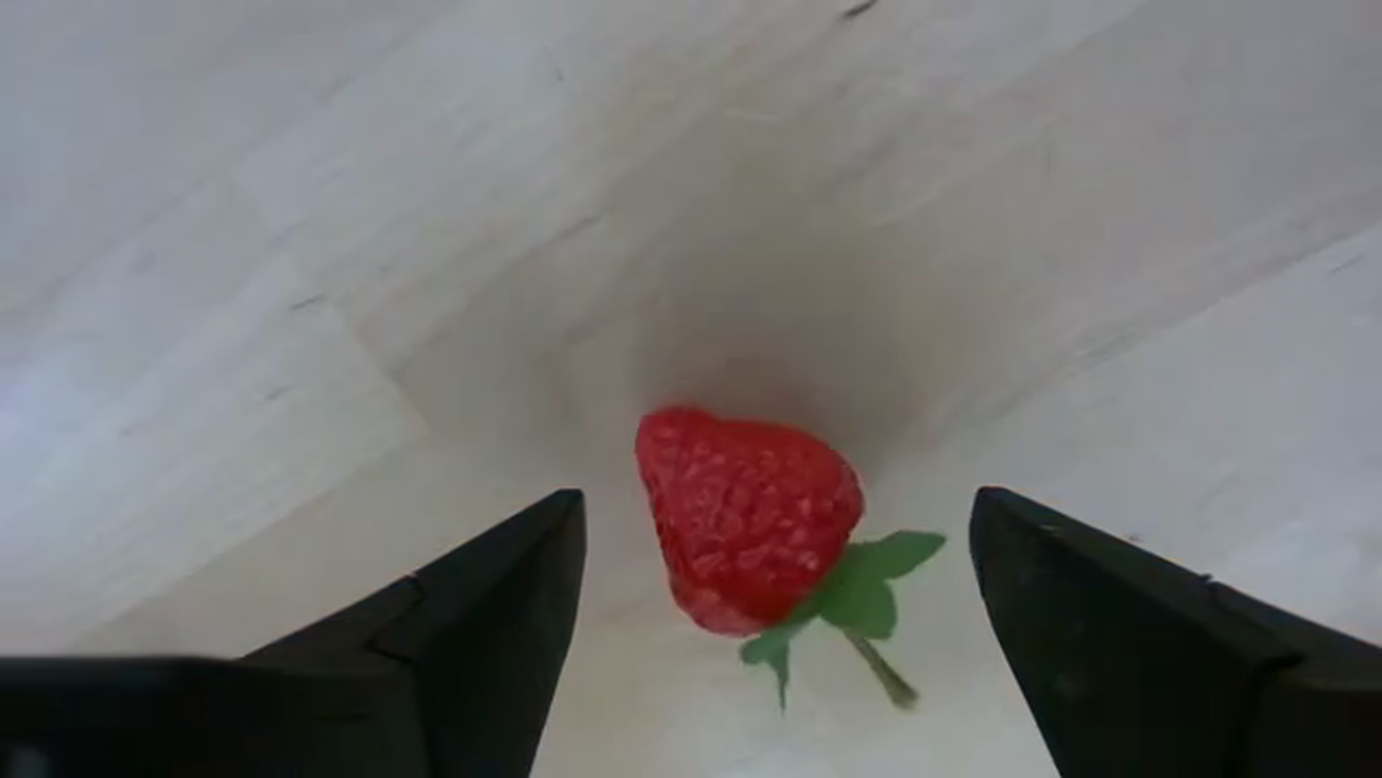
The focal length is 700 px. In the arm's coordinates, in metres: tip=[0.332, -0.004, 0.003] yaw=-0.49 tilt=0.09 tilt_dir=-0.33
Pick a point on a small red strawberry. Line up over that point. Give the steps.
Small red strawberry: at (743, 519)
Spot straight below the gripper: (762, 517)
Gap right in the image ≈ -0.005 m
Gap up in the image ≈ 0.007 m
Image right, in the arm's axes = (cos(yaw), sin(yaw)) = (cos(-0.49), sin(-0.49)) = (0.882, -0.471)
Image up, in the arm's axes = (-sin(yaw), cos(yaw)) = (0.471, 0.882)
Move = gap right × image right + gap up × image up = -0.005 × (0.882, -0.471) + 0.007 × (0.471, 0.882) = (-0.001, 0.009) m
New position = tip + move = (0.332, -0.004) + (-0.001, 0.009) = (0.331, 0.005) m
Length of the move = √((-0.001)² + 0.009²) = 0.009 m
Lined up before moving (within 0.02 m)? 0.009 < 0.02, so yes
